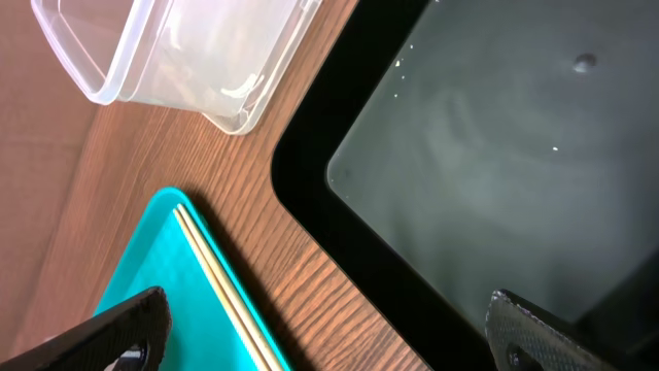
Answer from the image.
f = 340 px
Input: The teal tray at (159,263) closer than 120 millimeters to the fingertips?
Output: No.
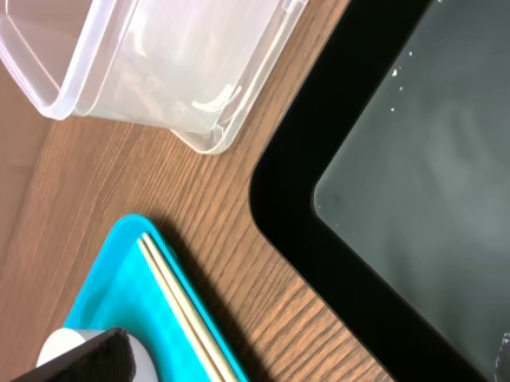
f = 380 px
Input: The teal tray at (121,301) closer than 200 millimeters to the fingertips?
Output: No.
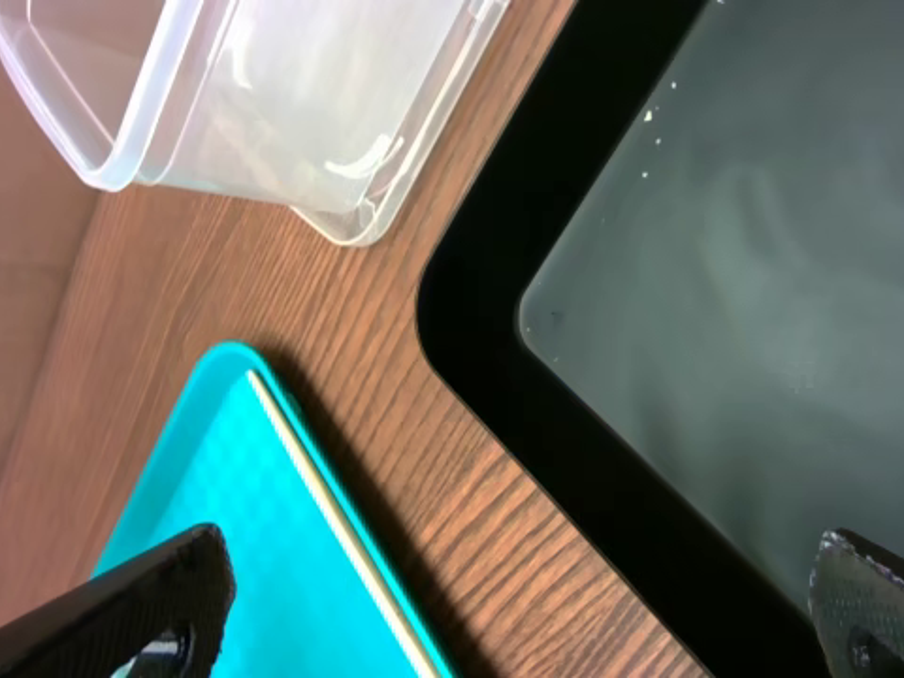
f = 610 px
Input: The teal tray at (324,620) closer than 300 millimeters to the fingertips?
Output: Yes.
